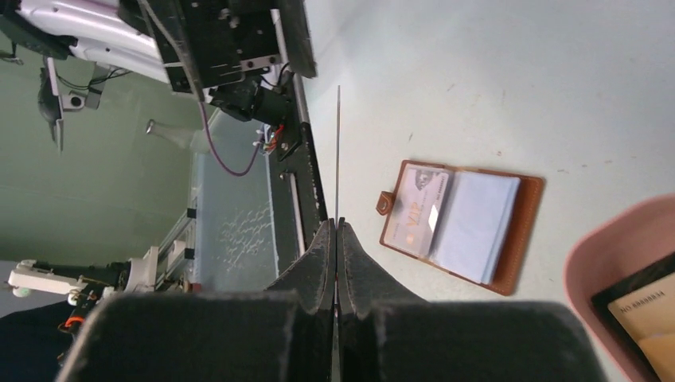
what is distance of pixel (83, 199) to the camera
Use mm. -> Measured from the camera, pixel (83, 199) is 1595 millimeters away.
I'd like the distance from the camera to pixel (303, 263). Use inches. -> The distance from the camera to pixel (303, 263) is 3.9 inches.
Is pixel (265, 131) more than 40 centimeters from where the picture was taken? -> Yes.
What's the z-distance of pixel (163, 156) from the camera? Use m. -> The depth of pixel (163, 156) is 1.585 meters.
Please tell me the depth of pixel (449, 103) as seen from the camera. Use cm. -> The camera sees pixel (449, 103) at a depth of 38.2 centimeters.
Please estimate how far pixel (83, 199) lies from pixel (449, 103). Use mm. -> distance from pixel (83, 199) to pixel (449, 103) is roughly 1805 millimeters
